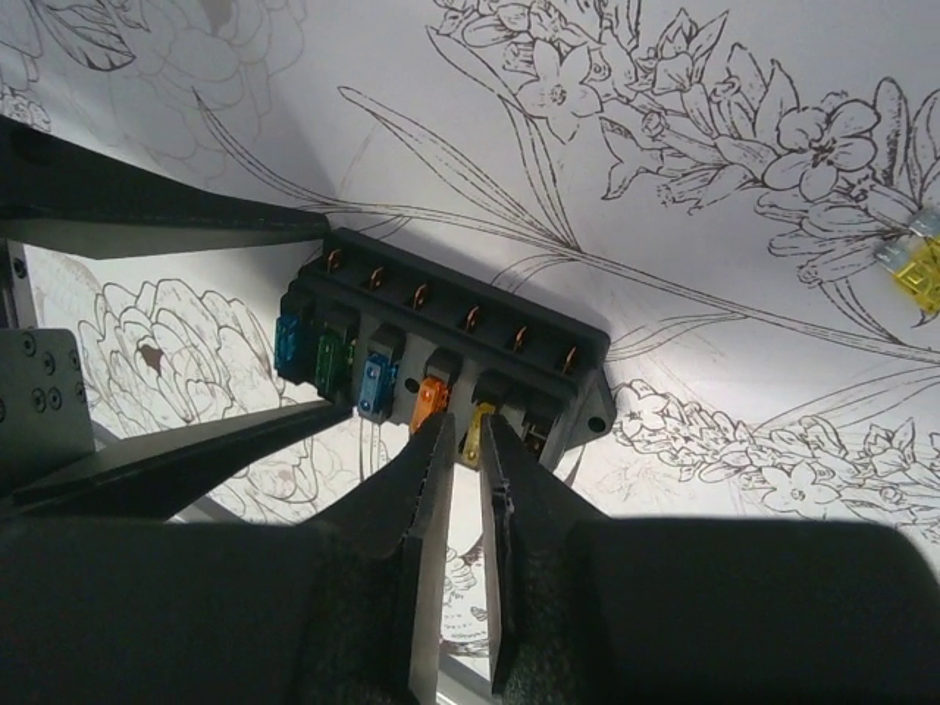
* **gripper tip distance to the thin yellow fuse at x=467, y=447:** 2 centimetres
